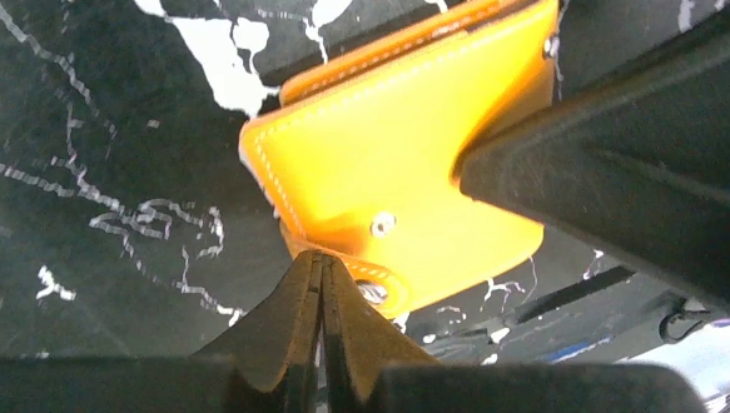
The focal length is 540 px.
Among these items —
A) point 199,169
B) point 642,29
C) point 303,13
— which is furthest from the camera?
point 642,29

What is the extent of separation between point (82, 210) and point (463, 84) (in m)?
0.101

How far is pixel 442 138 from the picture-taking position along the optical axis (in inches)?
5.72

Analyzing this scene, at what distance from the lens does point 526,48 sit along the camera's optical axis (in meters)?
0.133

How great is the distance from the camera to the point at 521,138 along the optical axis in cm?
13.9

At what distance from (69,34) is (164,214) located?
5.6 centimetres

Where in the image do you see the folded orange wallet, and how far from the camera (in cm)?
[396, 145], 14.1 cm

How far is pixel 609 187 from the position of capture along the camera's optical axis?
0.435 feet

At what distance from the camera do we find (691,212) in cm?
12.4

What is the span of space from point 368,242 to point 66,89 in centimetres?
9.2

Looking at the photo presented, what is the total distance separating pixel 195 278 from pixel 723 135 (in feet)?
0.465

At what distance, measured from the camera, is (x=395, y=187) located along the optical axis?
15.2 cm

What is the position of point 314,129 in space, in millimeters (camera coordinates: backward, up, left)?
(-127, 18, 12)

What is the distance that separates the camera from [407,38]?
0.129 metres

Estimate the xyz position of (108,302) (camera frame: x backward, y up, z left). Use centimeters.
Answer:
(-16.0, -2.9, 7.8)

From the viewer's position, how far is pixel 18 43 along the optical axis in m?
0.098

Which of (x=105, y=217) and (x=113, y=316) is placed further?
(x=113, y=316)

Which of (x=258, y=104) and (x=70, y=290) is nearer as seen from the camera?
(x=258, y=104)
